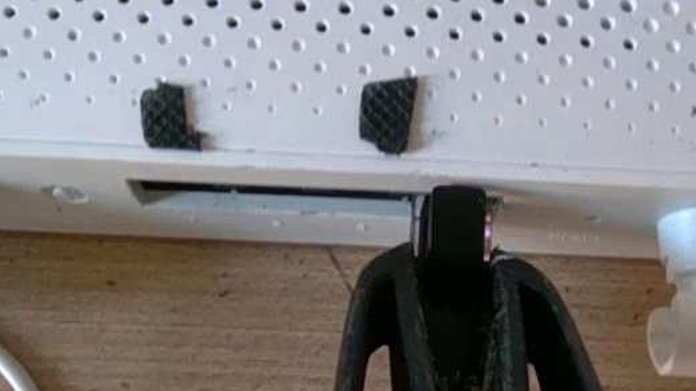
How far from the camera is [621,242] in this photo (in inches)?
5.79

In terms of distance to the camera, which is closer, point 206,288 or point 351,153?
point 351,153

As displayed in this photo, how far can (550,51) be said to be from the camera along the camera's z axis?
0.124m

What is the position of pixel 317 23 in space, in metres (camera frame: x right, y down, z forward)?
(-0.004, -0.024, 0.126)

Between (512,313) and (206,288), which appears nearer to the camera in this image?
(512,313)

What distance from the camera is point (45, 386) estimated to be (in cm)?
15.2

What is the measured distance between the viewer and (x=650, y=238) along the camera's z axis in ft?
0.468

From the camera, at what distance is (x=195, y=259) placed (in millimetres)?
160

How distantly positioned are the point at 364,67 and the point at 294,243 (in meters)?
0.046

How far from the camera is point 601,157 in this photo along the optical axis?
12.0 cm

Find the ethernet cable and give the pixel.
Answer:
(456, 226)

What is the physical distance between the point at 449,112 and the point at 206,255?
0.060 metres

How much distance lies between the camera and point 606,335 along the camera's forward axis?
0.153 meters

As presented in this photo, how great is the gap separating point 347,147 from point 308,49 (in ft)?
0.050

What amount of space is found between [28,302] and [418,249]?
77mm

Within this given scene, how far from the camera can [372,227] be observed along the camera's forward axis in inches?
5.65

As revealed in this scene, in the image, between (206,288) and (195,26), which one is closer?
(195,26)

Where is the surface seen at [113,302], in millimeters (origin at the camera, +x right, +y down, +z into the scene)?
(-42, 20, 158)
